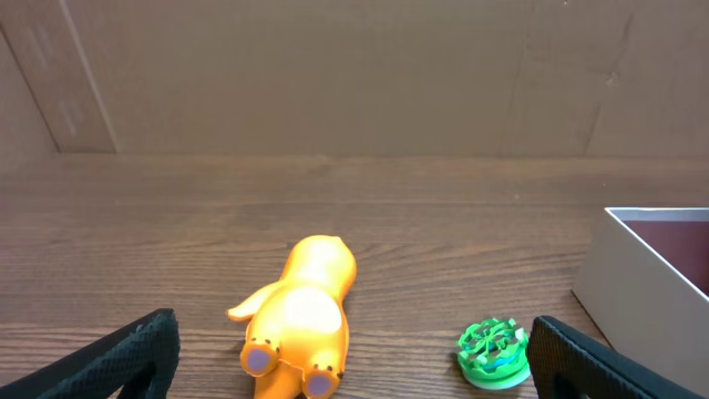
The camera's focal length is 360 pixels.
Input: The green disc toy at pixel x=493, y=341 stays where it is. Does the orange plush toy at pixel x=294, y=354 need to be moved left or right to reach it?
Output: right
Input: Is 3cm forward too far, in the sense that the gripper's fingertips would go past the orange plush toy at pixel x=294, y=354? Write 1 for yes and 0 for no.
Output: 0
